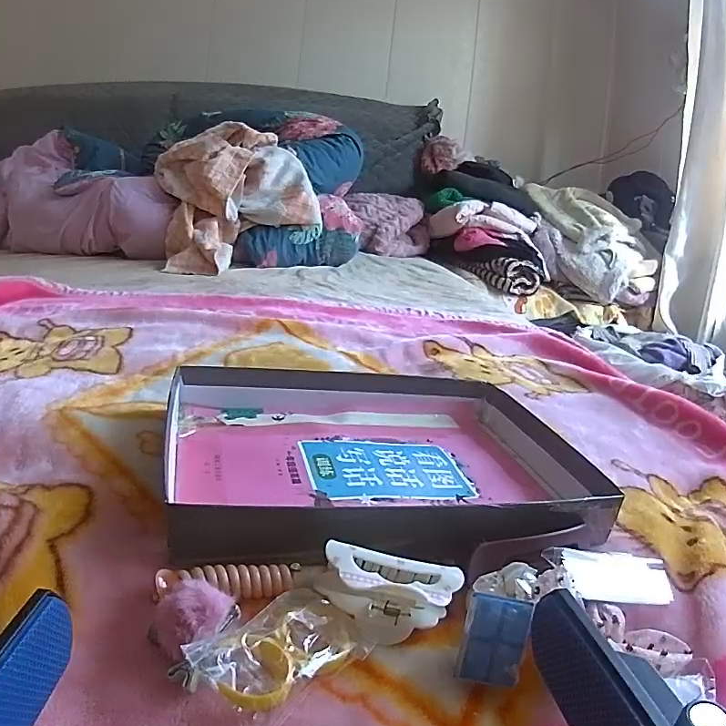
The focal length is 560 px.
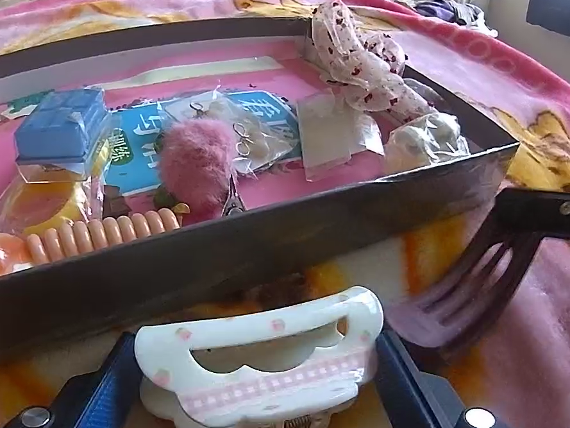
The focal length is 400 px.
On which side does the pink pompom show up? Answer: left
